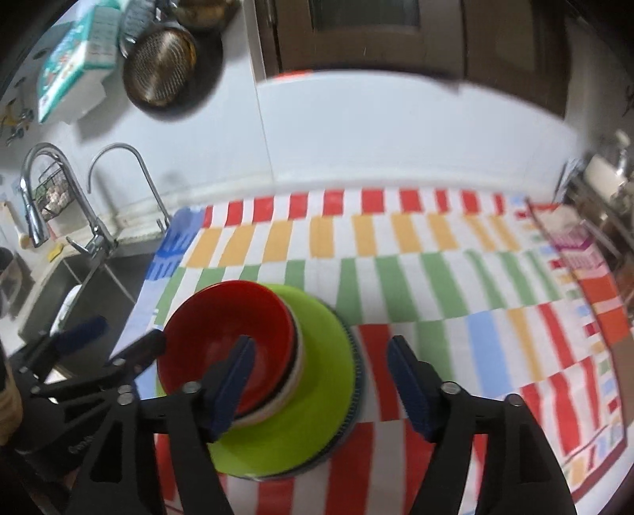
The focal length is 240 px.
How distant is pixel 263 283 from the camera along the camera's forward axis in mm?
276

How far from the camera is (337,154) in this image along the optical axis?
1.264ft

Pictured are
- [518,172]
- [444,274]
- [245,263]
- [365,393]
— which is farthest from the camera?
[518,172]

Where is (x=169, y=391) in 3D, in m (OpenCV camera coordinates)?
(-0.105, 0.082, 0.130)

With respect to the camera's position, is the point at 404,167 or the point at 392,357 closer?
the point at 392,357

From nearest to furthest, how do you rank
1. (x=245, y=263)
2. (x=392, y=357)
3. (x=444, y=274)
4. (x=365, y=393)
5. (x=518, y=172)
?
(x=392, y=357), (x=365, y=393), (x=444, y=274), (x=245, y=263), (x=518, y=172)

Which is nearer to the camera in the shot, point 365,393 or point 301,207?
point 365,393

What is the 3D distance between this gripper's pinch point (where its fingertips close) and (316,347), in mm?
93

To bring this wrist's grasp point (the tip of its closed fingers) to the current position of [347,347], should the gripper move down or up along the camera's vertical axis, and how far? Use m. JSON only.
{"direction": "down", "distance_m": 0.030}

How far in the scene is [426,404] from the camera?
0.068 meters

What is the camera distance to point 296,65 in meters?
0.303

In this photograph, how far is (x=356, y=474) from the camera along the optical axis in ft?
0.481

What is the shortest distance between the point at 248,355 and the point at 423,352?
0.182m

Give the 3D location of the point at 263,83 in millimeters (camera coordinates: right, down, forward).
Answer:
(-90, -298, 292)

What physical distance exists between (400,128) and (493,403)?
0.406 meters

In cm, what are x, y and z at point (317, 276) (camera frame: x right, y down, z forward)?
(-0.4, 0.5, 29.9)

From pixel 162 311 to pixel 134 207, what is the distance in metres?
0.365

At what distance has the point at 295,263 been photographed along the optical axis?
31.9 centimetres

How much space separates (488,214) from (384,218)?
0.211 m

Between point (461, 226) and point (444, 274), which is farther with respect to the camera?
point (461, 226)

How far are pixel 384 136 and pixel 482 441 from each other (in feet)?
1.436

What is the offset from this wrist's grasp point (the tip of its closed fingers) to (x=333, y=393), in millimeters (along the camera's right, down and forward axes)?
(10, 64, 56)

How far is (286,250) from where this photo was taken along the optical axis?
340 millimetres

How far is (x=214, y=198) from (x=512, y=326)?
0.530m

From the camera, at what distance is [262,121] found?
1.120 feet

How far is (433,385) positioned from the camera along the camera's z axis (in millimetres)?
76

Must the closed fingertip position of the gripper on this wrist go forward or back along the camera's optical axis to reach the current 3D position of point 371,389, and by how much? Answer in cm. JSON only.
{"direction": "forward", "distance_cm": 7.1}
